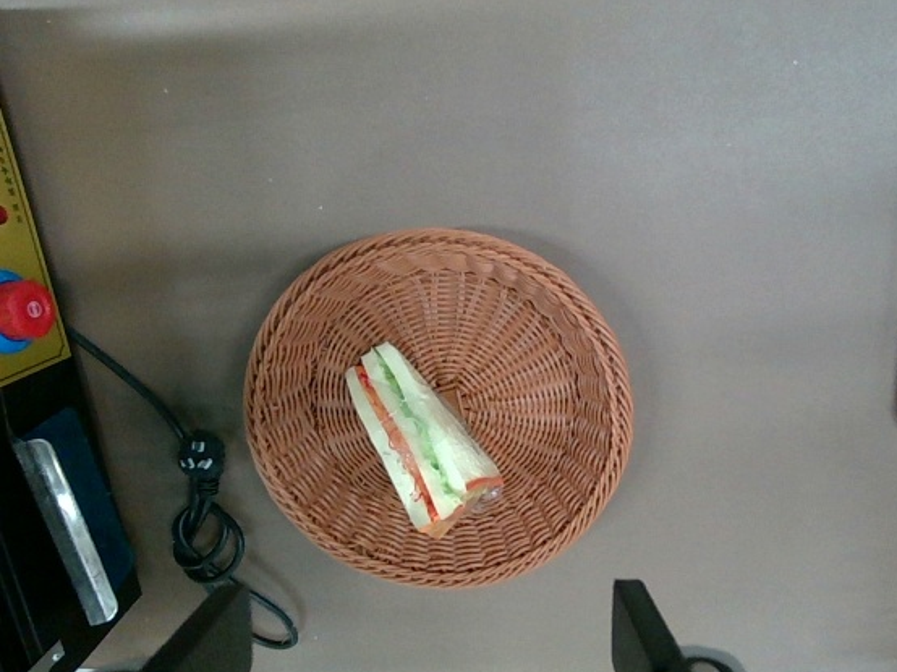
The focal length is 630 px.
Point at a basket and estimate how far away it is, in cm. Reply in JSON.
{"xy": [552, 324], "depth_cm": 49.6}
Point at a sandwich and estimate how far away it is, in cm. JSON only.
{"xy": [425, 459], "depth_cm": 43.1}
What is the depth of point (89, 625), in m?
0.487
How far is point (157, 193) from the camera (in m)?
0.480
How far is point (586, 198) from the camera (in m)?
0.486
